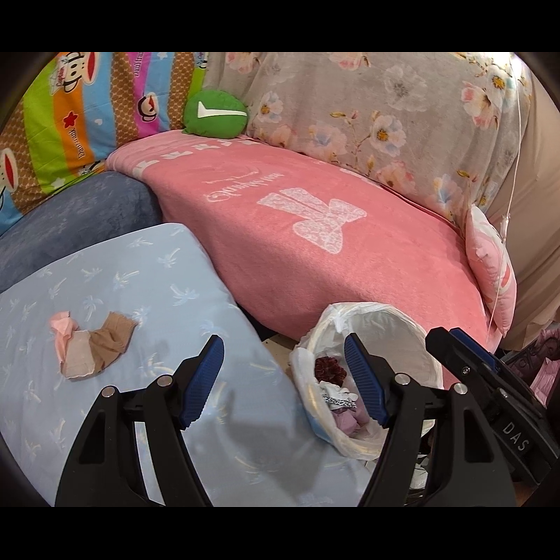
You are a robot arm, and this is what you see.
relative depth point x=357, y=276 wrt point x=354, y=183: -35cm
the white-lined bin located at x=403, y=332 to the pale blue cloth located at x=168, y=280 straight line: 42cm
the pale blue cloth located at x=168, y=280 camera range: 31cm
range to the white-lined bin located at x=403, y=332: 34cm
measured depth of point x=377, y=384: 7cm
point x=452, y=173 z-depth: 58cm
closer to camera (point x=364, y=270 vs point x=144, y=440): point x=144, y=440
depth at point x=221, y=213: 42cm
